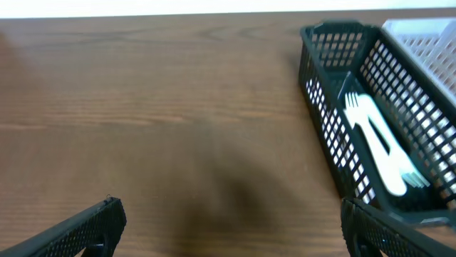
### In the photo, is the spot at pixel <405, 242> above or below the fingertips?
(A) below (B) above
A

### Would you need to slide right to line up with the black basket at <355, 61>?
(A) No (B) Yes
B

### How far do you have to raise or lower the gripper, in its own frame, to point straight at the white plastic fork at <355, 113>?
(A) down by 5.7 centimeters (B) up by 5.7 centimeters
A

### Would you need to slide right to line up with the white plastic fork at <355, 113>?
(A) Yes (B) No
A

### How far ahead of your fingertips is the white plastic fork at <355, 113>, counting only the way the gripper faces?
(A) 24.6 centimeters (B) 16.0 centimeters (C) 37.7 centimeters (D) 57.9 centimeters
A

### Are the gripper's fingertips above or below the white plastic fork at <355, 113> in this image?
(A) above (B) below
B

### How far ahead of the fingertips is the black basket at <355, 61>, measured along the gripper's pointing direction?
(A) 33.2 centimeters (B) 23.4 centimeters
A

